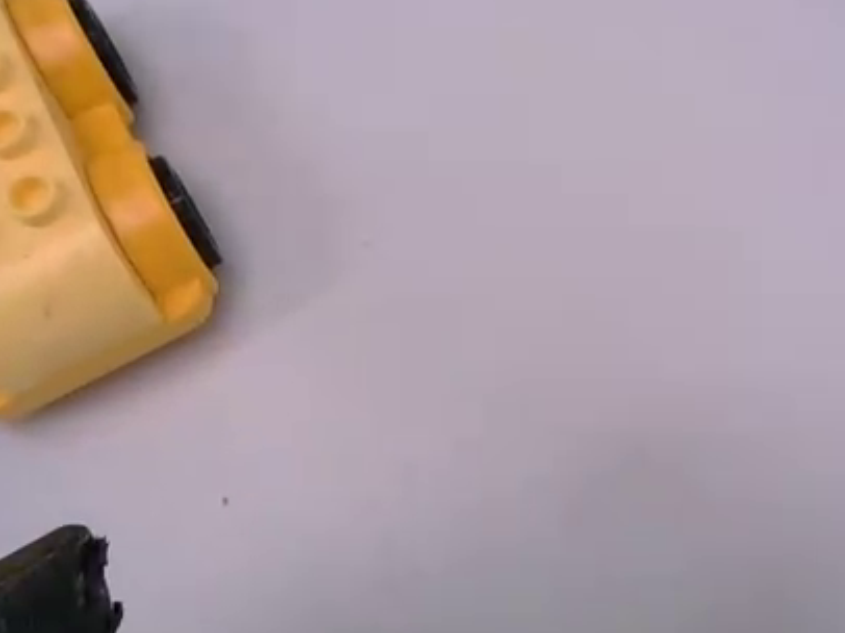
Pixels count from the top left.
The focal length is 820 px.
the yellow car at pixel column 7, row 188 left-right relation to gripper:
Left
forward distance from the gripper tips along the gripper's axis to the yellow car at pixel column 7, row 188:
67 mm
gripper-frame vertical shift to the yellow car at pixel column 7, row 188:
22 mm up
